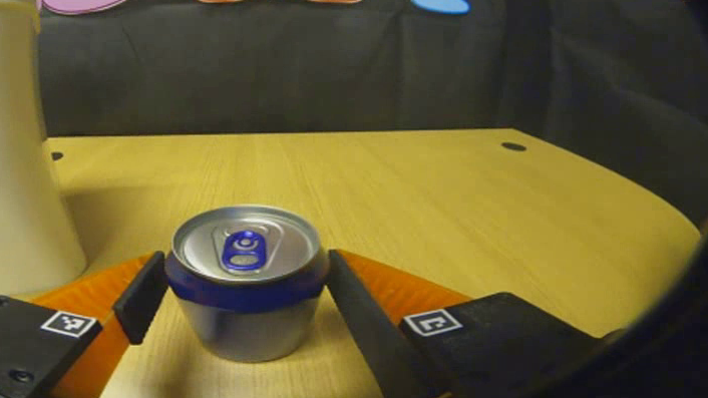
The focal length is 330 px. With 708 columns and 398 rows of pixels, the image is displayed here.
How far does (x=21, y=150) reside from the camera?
0.346ft

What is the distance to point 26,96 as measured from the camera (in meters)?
0.100

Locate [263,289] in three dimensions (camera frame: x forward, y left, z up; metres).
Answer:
(0.110, 0.031, -0.039)

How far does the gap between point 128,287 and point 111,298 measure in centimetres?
1.0

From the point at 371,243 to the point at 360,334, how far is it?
16.4 cm

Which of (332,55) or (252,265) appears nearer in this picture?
(252,265)

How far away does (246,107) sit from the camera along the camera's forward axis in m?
0.602

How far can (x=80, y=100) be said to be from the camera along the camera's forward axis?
46.3cm

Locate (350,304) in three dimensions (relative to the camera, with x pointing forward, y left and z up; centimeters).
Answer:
(12.4, -0.1, -4.9)

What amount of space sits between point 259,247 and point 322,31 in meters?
0.579

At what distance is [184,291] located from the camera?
0.353 ft

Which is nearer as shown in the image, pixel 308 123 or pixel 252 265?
pixel 252 265

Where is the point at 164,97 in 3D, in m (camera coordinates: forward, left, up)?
(0.531, 0.381, 0.231)

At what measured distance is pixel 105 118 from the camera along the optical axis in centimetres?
51.3

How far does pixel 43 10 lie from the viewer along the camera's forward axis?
29.3 cm

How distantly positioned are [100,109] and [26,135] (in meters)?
0.550

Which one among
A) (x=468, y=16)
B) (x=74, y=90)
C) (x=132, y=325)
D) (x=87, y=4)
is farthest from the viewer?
(x=468, y=16)

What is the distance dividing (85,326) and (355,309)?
9.3 centimetres

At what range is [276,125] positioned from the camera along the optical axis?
648mm

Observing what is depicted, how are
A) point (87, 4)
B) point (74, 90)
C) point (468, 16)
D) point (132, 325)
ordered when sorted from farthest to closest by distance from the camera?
point (468, 16) → point (74, 90) → point (87, 4) → point (132, 325)

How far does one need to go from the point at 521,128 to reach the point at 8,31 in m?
1.010

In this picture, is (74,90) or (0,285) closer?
(0,285)

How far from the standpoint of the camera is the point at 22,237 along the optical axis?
11.6 centimetres
